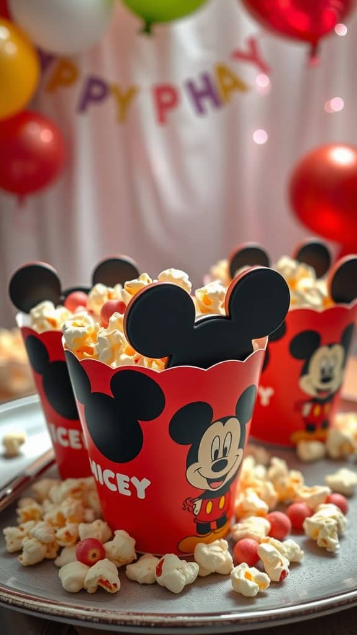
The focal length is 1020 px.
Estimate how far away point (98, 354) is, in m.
0.526
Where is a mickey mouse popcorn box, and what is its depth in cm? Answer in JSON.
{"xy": [178, 412], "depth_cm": 52.0}
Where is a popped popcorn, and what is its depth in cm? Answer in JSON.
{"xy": [326, 526], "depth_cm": 56.1}
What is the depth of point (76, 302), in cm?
62.8
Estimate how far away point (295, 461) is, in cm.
66.7
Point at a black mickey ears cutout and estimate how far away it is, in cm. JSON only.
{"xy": [207, 333], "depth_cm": 51.2}
